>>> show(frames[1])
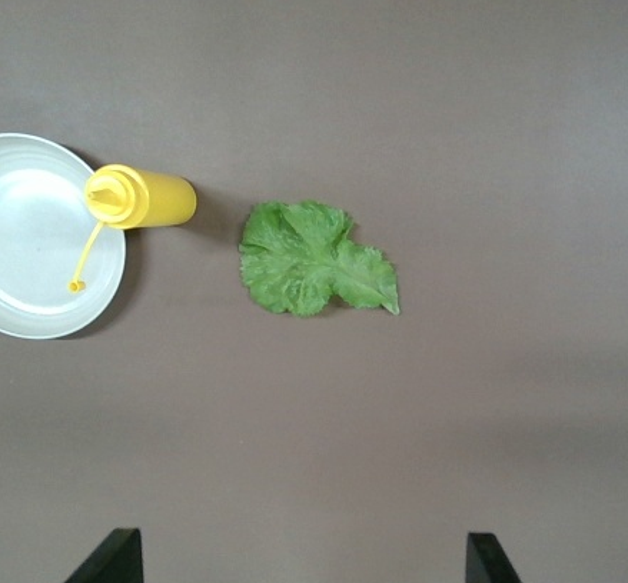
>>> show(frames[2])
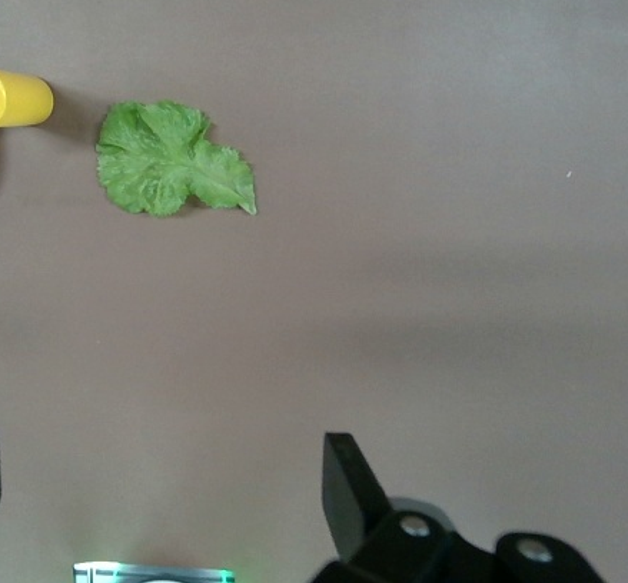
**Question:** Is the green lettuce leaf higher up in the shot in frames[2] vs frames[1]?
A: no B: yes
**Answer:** B

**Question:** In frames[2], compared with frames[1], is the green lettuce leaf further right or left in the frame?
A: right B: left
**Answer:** B

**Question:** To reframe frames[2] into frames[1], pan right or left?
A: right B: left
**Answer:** B

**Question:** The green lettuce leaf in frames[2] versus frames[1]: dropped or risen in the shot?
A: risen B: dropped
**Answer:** A

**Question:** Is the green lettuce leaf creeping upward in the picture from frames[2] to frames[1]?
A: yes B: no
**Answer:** B

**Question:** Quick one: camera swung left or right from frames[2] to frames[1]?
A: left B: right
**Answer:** A

